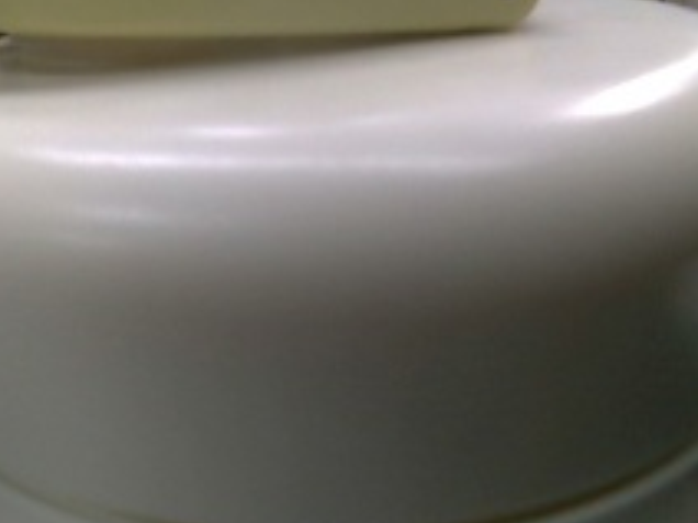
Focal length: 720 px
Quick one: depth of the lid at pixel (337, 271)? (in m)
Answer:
0.043 m.
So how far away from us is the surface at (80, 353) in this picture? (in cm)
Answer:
4.5 cm.
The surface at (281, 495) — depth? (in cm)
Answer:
4.9 cm.
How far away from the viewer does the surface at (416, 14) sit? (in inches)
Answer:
2.4 in.
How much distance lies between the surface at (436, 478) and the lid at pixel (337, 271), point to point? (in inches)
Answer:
0.7 in.
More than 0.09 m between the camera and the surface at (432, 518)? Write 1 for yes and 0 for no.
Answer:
0
